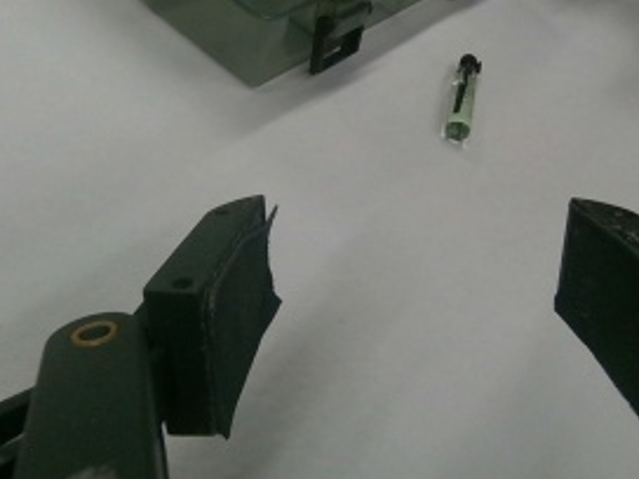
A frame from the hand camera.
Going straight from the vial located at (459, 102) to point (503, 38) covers 7.9 cm.
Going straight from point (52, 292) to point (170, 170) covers 5.1 cm.
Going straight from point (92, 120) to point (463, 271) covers 13.2 cm.
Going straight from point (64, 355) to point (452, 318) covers 11.9 cm.
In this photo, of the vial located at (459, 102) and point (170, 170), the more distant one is the vial located at (459, 102).
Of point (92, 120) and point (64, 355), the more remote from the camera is point (92, 120).
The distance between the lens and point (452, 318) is 15.9 cm.
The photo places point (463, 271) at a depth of 17.0 cm.
